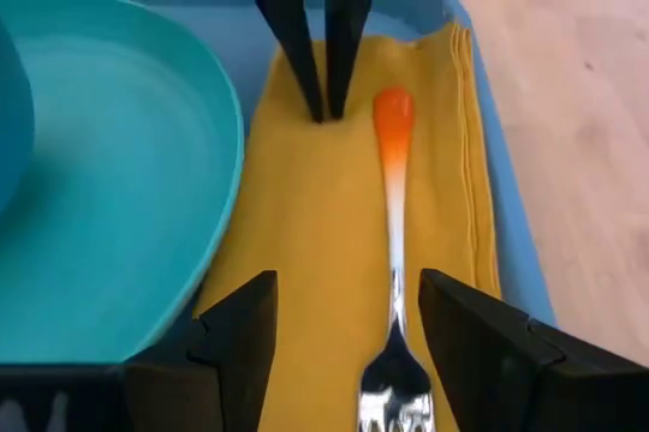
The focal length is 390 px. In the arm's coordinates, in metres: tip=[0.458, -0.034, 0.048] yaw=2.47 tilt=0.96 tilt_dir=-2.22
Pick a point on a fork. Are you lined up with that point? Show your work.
Fork: pixel (394, 397)
Where the gripper would land if it went straight down: (340, 332)
Gap right in the picture ≈ 0.017 m
Gap up in the picture ≈ -0.023 m
Picture right, in the arm's axes = (cos(yaw), sin(yaw)) = (cos(2.47), sin(2.47)) = (-0.783, 0.622)
Picture up, in the arm's axes = (-sin(yaw), cos(yaw)) = (-0.622, -0.783)
Move = gap right * picture right + gap up * picture up = 0.017 * (-0.783, 0.622) + (-0.023) * (-0.622, -0.783) = (0.001, 0.029) m
New position = tip + move = (0.458, -0.034) + (0.001, 0.029) = (0.459, -0.005) m
Length of the move = sqrt(0.001^2 + 0.029^2) = 0.029 m
Lined up (within 0.02 m)? 0.029 >= 0.02, so no
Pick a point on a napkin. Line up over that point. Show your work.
Napkin: pixel (309, 228)
Where the gripper would land if it went straight down: (340, 332)
Gap right in the picture ≈ -0.011 m
Gap up in the picture ≈ 0.046 m
Picture right, in the arm's axes = (cos(yaw), sin(yaw)) = (cos(2.47), sin(2.47)) = (-0.783, 0.622)
Picture up, in the arm's axes = (-sin(yaw), cos(yaw)) = (-0.622, -0.783)
Move = gap right * picture right + gap up * picture up = -0.011 * (-0.783, 0.622) + 0.046 * (-0.622, -0.783) = (-0.020, -0.043) m
New position = tip + move = (0.458, -0.034) + (-0.020, -0.043) = (0.438, -0.077) m
Length of the move = sqrt((-0.020)^2 + (-0.043)^2) = 0.047 m
Already lined up (within 0.02 m)? 0.047 >= 0.02, so no
